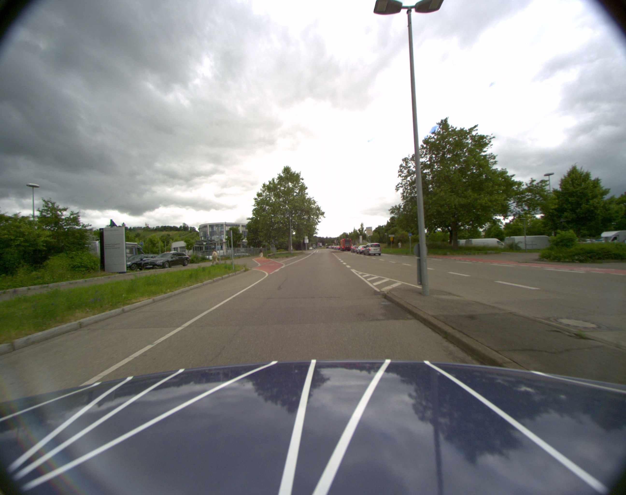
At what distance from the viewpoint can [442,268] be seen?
46.9ft

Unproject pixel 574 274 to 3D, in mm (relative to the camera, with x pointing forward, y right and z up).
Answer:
(10345, 12254, -1146)

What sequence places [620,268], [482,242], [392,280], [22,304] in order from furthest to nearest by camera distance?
1. [482,242]
2. [620,268]
3. [392,280]
4. [22,304]

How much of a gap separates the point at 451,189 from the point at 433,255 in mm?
8154

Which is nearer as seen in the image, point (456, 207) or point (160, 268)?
point (160, 268)

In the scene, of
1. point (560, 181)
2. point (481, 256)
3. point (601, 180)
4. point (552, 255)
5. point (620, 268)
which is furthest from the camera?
point (560, 181)

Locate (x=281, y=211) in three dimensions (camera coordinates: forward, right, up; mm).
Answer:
(40246, -5979, 6957)

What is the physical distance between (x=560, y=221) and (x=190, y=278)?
38.5 metres

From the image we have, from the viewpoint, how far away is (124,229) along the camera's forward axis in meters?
14.8

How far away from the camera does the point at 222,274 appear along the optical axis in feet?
43.8

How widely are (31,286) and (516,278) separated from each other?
2126 centimetres

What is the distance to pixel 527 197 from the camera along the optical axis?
2501 cm

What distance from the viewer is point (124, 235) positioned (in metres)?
14.8

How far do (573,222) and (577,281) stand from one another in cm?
2894

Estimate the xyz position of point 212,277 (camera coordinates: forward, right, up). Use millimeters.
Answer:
(12058, -5559, -1522)

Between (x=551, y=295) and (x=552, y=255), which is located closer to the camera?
(x=551, y=295)

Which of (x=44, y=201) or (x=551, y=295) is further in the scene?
(x=44, y=201)

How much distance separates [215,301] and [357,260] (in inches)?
729

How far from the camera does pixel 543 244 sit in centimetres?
3057

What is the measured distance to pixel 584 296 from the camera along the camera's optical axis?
6.53m

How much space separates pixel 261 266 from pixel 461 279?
15660mm

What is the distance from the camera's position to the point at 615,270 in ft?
37.2

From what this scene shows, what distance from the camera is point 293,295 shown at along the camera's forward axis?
7.77 metres
